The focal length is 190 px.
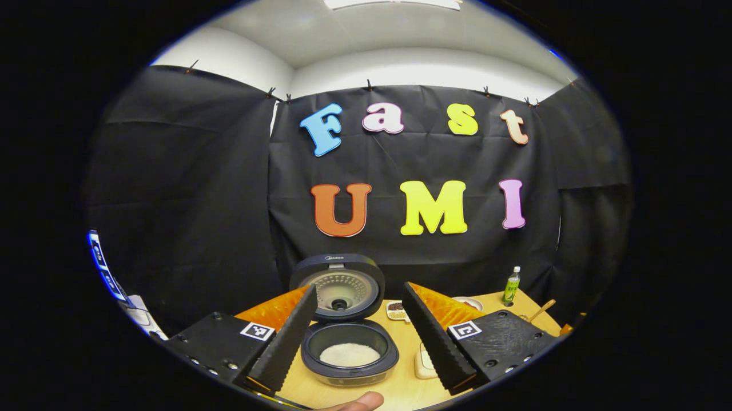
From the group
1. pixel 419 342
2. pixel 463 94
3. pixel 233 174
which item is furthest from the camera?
pixel 463 94

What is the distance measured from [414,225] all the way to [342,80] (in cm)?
124.3

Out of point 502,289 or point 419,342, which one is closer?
point 419,342

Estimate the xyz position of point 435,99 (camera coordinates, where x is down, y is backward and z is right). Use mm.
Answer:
(-726, -833, 409)

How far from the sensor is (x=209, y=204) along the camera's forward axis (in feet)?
2.008

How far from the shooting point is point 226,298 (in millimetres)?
611

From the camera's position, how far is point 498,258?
77.0 centimetres

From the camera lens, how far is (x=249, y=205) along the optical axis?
0.804 m

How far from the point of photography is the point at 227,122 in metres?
0.633

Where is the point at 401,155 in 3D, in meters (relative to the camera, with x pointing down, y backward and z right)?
(-0.308, -0.887, 0.182)

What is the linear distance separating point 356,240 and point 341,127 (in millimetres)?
697

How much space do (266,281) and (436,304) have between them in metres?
1.028

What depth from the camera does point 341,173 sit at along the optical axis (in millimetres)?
926

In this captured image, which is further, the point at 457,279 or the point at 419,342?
the point at 457,279

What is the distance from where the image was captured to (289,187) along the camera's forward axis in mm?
922

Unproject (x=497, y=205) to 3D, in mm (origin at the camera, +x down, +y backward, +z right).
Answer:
(-16, -777, 694)

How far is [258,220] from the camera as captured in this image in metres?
0.847

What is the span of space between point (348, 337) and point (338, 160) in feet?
2.900

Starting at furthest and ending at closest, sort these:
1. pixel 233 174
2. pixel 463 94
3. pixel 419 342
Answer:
1. pixel 463 94
2. pixel 233 174
3. pixel 419 342

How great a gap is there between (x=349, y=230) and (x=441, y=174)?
570 mm

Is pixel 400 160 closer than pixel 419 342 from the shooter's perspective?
No

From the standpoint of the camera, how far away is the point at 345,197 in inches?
36.26

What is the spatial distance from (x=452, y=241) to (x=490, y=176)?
45.0 cm
